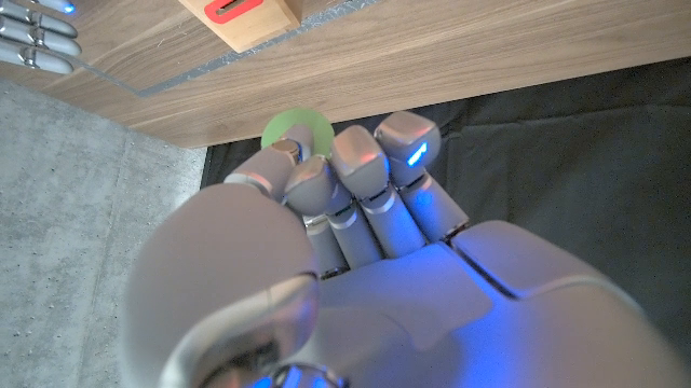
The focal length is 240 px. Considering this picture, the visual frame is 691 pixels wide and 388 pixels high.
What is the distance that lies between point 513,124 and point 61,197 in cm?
98.4

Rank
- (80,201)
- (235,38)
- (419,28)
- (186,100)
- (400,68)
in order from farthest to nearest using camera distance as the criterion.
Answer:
(80,201) → (186,100) → (400,68) → (419,28) → (235,38)

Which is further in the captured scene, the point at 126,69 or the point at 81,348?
the point at 81,348

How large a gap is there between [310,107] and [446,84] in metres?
0.28

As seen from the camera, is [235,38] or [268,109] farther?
[268,109]

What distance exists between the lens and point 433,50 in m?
0.37

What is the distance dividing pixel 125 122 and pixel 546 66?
3.080 ft

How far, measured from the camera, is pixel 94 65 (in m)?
0.43

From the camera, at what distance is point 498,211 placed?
44.8 cm

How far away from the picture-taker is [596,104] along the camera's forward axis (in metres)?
0.41

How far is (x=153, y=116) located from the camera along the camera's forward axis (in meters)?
0.60

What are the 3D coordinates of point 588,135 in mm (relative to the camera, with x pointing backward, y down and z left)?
(-409, -102, -424)

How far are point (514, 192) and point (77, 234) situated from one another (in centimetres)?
96.1

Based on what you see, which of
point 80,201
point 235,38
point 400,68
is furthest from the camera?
point 80,201

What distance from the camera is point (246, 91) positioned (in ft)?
1.59

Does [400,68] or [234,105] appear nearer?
[400,68]

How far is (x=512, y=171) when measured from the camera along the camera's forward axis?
44.8cm

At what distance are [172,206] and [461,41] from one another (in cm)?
85.8

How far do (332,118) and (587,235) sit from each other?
52.0cm

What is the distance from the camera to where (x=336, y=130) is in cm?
61.3

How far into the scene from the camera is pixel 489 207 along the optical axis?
0.46 metres

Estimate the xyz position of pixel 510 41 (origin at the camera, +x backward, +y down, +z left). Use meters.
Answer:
(-0.350, -0.213, -0.247)

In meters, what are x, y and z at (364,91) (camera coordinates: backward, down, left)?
(-0.474, -0.199, -0.048)
